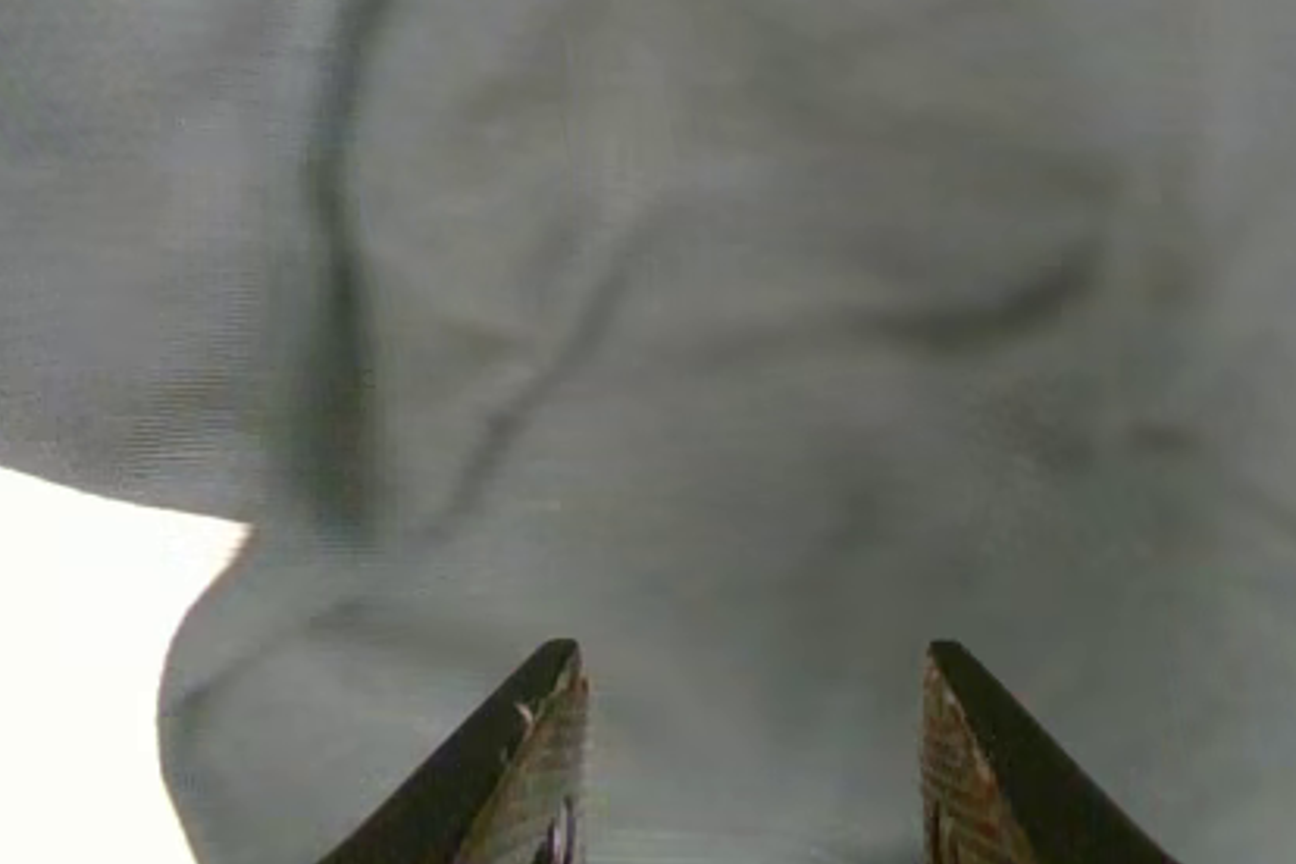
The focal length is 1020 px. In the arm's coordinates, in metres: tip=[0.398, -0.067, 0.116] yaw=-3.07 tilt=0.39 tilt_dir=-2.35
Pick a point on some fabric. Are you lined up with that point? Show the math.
Fabric: at (818, 217)
Spot straight below the gripper: (580, 374)
Error right in the picture ≈ 0.053 m
Error up in the picture ≈ 0.032 m
Picture right, in the arm's axes = (cos(yaw), sin(yaw)) = (cos(-3.07), sin(-3.07)) = (-0.997, -0.072)
Picture up, in the arm's axes = (-sin(yaw), cos(yaw)) = (0.072, -0.997)
Move = error right × picture right + error up × picture up = 0.053 × (-0.997, -0.072) + 0.032 × (0.072, -0.997) = (-0.051, -0.036) m
Target = tip + move = (0.398, -0.067) + (-0.051, -0.036) = (0.347, -0.103) m
Distance to move = √((-0.051)² + (-0.036)²) = 0.062 m
Lined up (within 0.02 m)? 0.062 ≥ 0.02, so no
